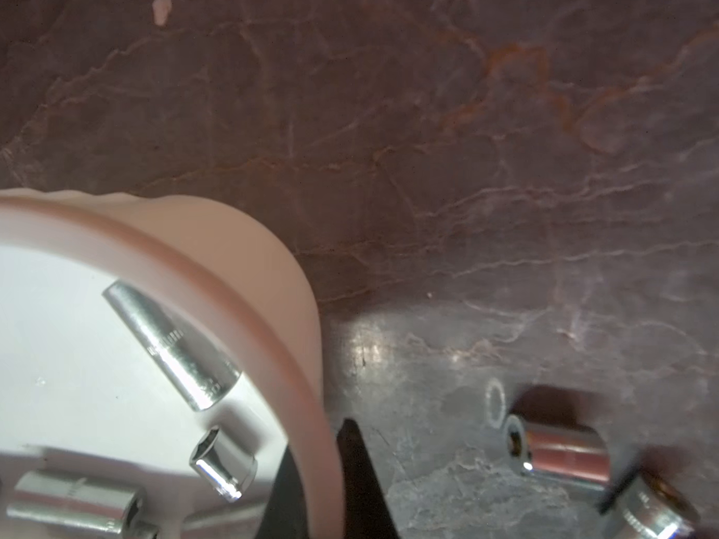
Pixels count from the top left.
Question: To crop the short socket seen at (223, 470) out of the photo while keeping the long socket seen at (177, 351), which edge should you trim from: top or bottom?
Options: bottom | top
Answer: bottom

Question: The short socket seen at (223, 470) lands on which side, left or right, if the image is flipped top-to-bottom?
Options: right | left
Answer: left

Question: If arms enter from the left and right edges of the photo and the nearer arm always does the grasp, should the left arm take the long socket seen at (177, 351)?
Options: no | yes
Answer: yes

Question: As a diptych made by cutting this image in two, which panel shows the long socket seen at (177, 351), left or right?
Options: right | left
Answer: left

